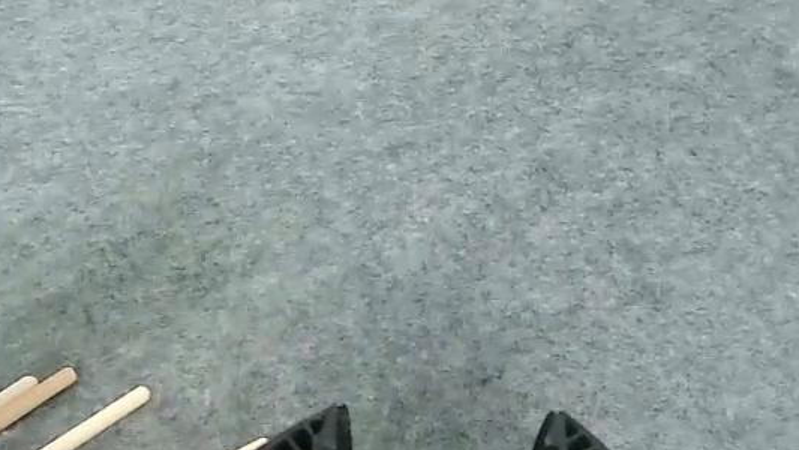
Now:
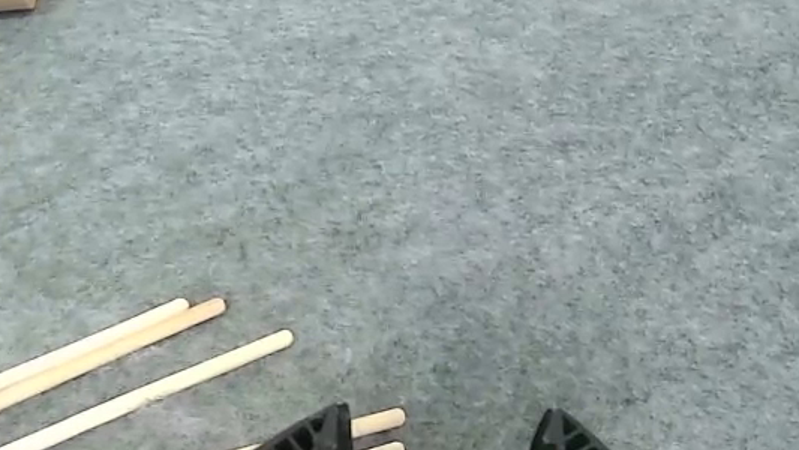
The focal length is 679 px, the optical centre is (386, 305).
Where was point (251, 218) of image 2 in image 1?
[92, 280]
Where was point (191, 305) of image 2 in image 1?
[39, 380]
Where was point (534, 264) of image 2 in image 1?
[378, 269]
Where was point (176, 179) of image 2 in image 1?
[8, 255]
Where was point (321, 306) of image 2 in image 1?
[175, 353]
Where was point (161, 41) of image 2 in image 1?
out of view
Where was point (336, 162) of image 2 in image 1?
[173, 208]
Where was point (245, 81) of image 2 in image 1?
[69, 144]
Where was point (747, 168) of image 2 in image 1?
[564, 139]
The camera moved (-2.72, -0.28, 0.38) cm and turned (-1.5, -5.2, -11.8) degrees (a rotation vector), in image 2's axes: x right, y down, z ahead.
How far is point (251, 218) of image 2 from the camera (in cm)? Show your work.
In image 1: (92, 280)
Lens distortion: small
Without the rotation = (92, 280) rotated by (1.5, 5.2, 11.8) degrees = (174, 212)
Shift in x = 174 - 251 = -77 px
Pixels from centre = 174 - 386 = -212 px
Depth = (focal length * move right - pixels from centre * move ahead) / shift = (679 * (-2.72) - (-212) * 0.38) / (-77) = (-1846.88 - (-80.56)) / (-77) = -1766.32 / (-77) = 22.9 cm
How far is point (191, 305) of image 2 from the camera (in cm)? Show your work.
In image 1: (39, 380)
Lens distortion: small
Without the rotation = (39, 380) rotated by (1.5, 5.2, 11.8) degrees = (108, 296)
Shift in x = 108 - 191 = -83 px
Pixels from centre = 108 - 386 = -278 px
Depth = (focal length * move right - pixels from centre * move ahead) / shift = (679 * (-2.72) - (-278) * 0.38) / (-83) = (-1846.88 - (-105.64)) / (-83) = -1741.24 / (-83) = 21.0 cm
